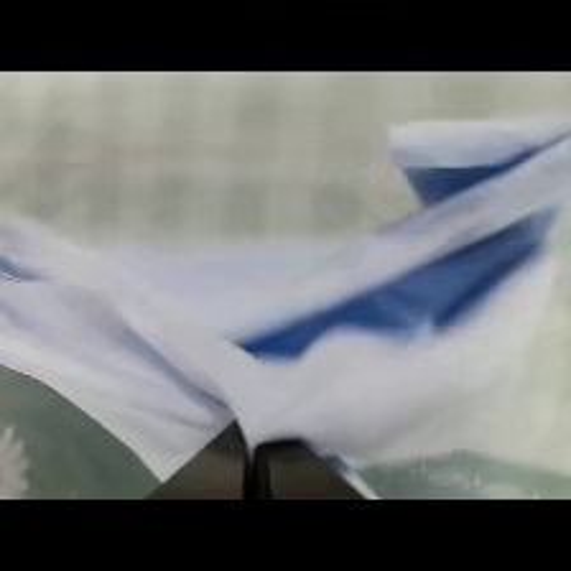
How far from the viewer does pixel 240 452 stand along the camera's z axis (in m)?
0.162

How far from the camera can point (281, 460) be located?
0.155 m

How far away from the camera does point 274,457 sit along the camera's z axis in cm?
15.8

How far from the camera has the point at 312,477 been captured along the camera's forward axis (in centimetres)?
14.3
